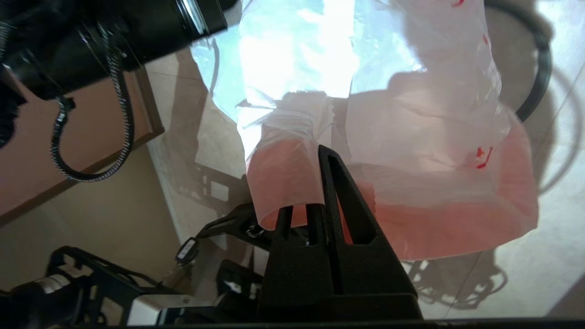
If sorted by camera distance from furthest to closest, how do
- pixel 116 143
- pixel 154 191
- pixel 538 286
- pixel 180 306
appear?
pixel 154 191
pixel 116 143
pixel 538 286
pixel 180 306

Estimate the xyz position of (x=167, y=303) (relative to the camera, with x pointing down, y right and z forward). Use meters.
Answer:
(0.232, -0.213, 0.504)

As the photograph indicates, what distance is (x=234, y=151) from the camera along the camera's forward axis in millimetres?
823

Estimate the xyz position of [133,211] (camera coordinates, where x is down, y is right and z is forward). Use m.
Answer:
(0.145, -0.519, 0.965)

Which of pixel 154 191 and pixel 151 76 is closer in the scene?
pixel 151 76

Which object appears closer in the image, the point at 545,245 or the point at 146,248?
the point at 545,245

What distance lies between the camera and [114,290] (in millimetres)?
531

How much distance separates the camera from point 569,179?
493 millimetres

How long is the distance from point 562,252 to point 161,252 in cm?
117.8

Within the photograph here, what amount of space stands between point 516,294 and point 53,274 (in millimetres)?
965

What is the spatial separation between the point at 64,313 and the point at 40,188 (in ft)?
0.943

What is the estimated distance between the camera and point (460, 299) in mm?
754

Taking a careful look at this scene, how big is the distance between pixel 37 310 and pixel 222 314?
29.4 cm

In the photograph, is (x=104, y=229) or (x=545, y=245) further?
(x=104, y=229)

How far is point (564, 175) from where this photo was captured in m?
0.494

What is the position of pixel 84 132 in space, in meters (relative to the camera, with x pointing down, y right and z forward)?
(-0.083, -0.501, 0.712)

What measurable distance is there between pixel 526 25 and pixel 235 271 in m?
0.682

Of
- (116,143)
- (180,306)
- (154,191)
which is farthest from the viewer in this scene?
(154,191)

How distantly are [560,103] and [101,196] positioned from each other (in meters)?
1.054

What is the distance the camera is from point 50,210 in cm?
72.7

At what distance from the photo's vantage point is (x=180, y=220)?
1.144 m

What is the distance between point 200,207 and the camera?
1.039m

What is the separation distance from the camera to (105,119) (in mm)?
755
